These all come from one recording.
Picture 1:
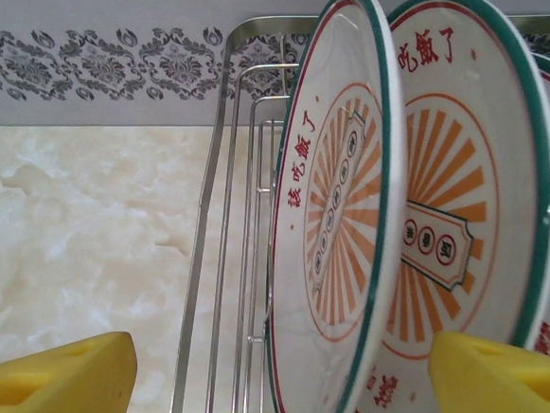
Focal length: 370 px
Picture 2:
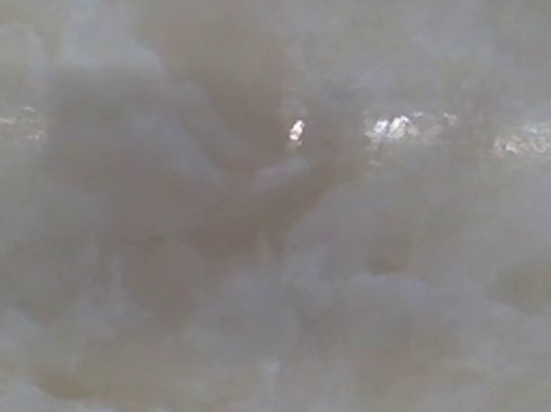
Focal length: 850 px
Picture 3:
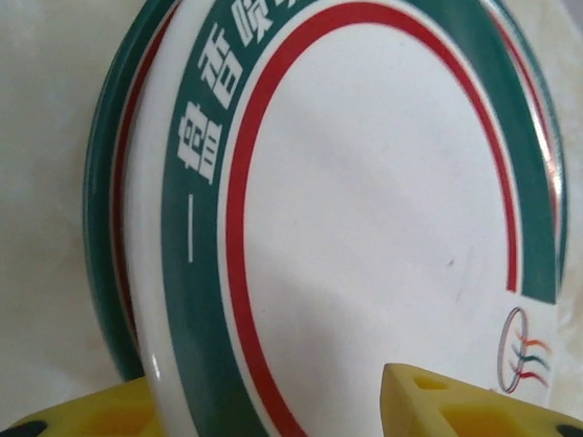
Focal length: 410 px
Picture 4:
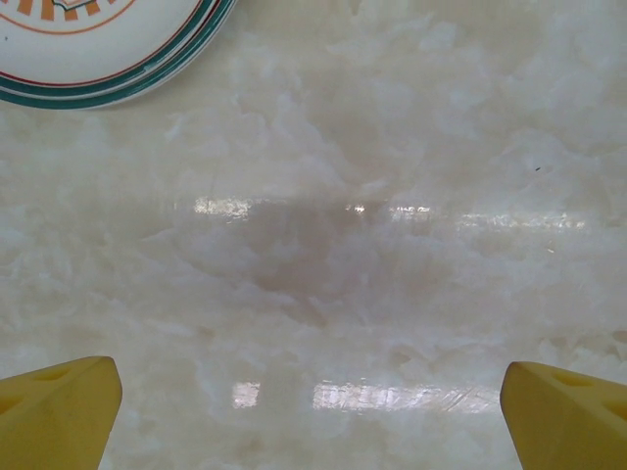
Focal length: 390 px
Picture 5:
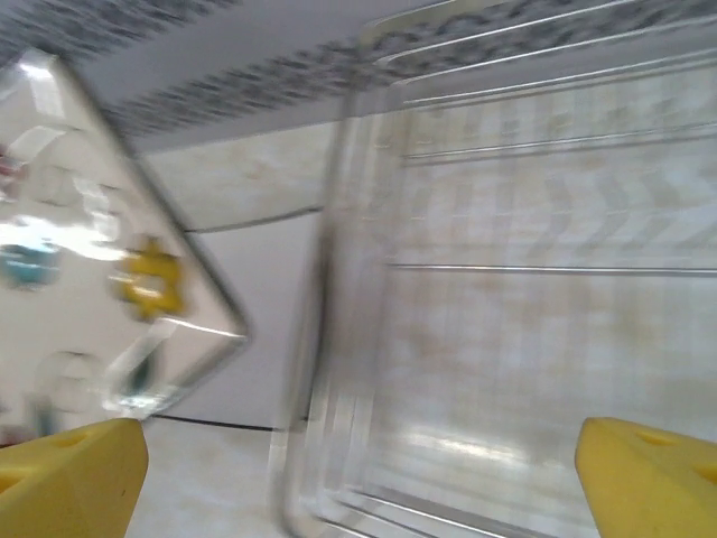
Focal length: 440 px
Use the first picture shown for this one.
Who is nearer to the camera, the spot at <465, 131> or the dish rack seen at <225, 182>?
The spot at <465, 131>
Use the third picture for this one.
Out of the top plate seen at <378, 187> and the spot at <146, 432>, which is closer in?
The spot at <146, 432>
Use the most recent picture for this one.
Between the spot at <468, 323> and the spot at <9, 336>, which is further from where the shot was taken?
The spot at <468, 323>
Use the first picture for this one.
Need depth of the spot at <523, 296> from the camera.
9.5 cm
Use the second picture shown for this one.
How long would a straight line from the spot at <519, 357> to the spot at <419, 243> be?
4.4 cm
